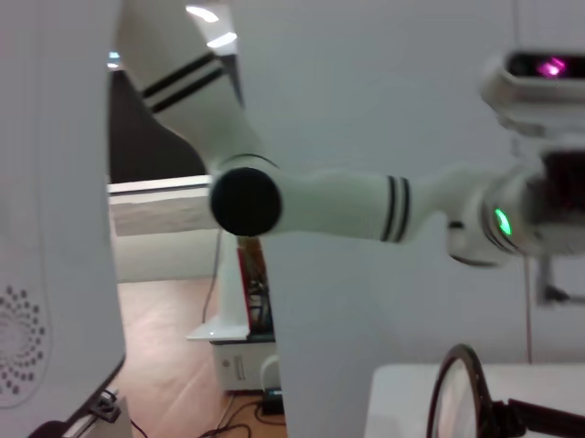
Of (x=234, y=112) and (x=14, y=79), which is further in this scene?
(x=234, y=112)

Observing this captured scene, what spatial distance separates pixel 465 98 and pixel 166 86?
39.8cm

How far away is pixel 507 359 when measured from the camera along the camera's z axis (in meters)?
0.736

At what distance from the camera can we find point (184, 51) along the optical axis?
1.361 ft

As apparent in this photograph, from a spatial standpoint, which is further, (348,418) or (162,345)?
(162,345)

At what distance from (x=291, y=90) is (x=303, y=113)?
33 mm

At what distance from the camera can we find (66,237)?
252 mm

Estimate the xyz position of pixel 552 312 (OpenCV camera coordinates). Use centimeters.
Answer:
(32.5, 11.7, 71.7)

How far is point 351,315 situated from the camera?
759 mm

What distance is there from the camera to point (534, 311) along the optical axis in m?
0.721

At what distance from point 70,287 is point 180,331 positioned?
2.191 meters

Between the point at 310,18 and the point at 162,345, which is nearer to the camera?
the point at 310,18

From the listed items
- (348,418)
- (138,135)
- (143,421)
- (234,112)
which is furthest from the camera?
(138,135)

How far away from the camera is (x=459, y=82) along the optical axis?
671 millimetres

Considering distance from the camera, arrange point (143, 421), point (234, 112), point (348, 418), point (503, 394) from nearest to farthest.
point (234, 112) → point (503, 394) → point (348, 418) → point (143, 421)

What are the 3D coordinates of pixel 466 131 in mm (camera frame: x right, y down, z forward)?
(205, -110, 680)

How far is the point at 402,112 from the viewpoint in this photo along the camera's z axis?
68.8cm

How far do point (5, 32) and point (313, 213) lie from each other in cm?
26.9

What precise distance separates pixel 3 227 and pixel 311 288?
570 mm

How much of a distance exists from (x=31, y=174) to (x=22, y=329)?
0.063 meters

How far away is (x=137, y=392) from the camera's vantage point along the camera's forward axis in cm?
196.3

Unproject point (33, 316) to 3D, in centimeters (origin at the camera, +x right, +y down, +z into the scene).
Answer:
(-10.8, 3.9, 22.7)

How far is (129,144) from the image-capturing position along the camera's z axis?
3294 millimetres
